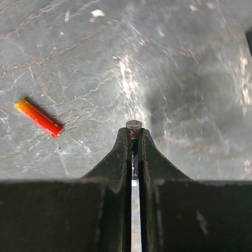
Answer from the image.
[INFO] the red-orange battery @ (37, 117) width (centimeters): 1.4
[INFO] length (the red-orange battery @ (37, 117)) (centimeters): 4.2
